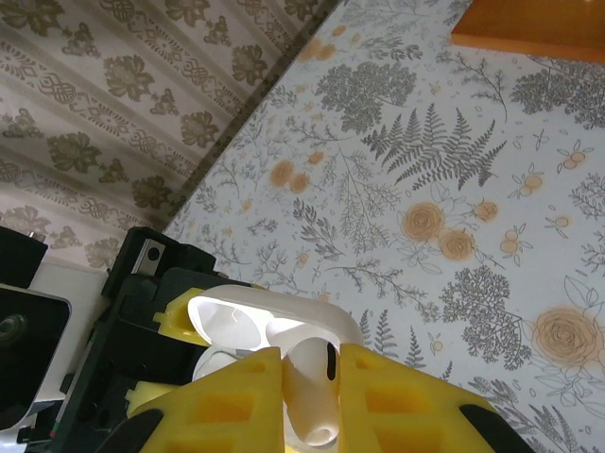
Input: Depth estimate for the earbud near (312, 396), please.
Options: 14 centimeters | 5 centimeters | 8 centimeters
Output: 8 centimeters
Input: Looking at this photo, would you say the spot at pixel (483, 206) is nearer to the camera than the spot at pixel (456, 98)?
Options: No | Yes
Output: Yes
Input: what depth is the spot at pixel (267, 194) at
Options: 50 centimeters | 169 centimeters | 92 centimeters | 28 centimeters
Output: 50 centimeters
Input: Let me know the depth of the spot at pixel (575, 65).
Options: 33 centimeters | 6 centimeters | 10 centimeters | 19 centimeters
Output: 33 centimeters
Input: Checking: how far is the spot at pixel (502, 366) from my camera right now?
Options: 28 centimeters | 16 centimeters | 49 centimeters | 86 centimeters
Output: 28 centimeters
Input: How far is the spot at pixel (0, 163) from me, looking through this camera?
Options: 51 centimeters | 233 centimeters | 109 centimeters | 497 centimeters
Output: 51 centimeters
Input: The spot at pixel (586, 212) — depth?
Options: 28 centimeters | 54 centimeters
Output: 28 centimeters
